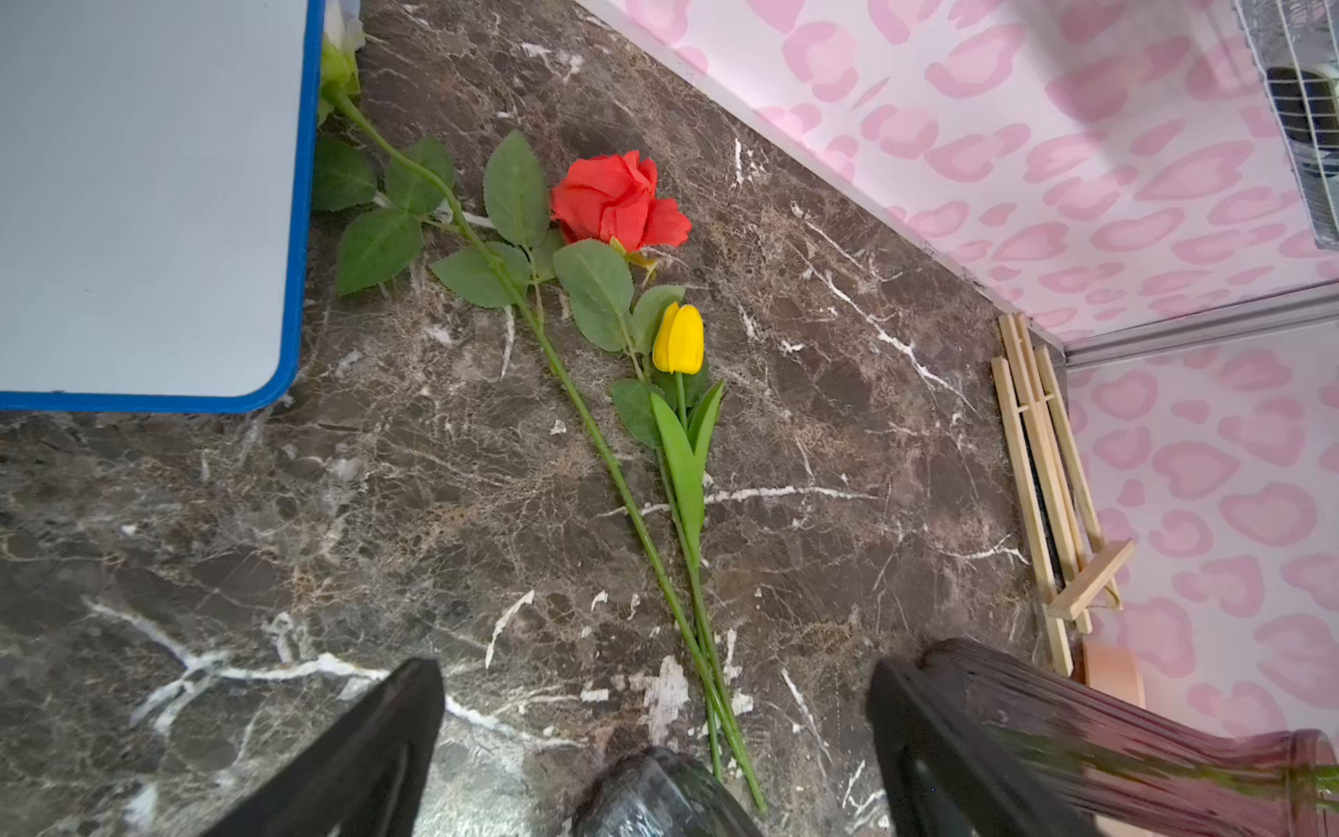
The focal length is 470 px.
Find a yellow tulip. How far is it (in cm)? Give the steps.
Position in the image: (678, 340)
Opposite edges: (674, 373), (687, 304)
Size in the image = sqrt((687 - 674)^2 + (373 - 304)^2) = 70 px
Physical size ≈ 4.3 cm
Depth = focal length * physical size / size in the image = 470 * 4.3 / 70 = 28.9 cm
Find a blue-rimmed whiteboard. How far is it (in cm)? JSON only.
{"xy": [145, 203], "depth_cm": 18.4}
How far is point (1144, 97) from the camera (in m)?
0.39
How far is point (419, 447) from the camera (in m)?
0.25
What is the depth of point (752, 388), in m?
0.37
